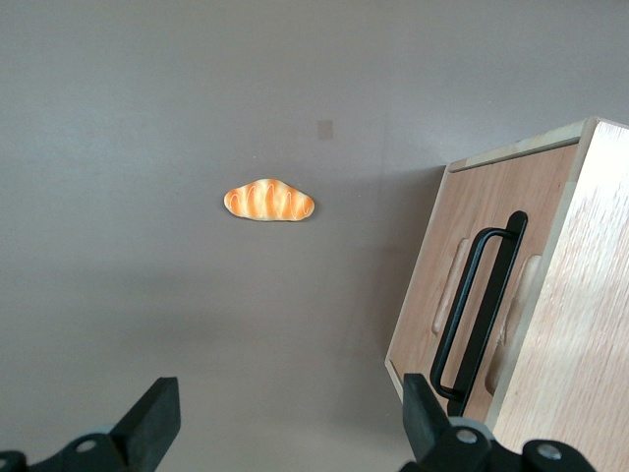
1. From where this photo was taken, how far away is the top drawer at x=462, y=295 (m)?
0.352
2. What is the depth gap between the gripper fingertips and the long black bar handle at x=480, y=306, along the approach direction only (m)?
0.200
3. Is the long black bar handle at x=480, y=306 left or right of the robot hand?
right
4. How far do I shift left or right to line up with the top drawer at x=462, y=295 (m)? Use signs: + is right.
0.147
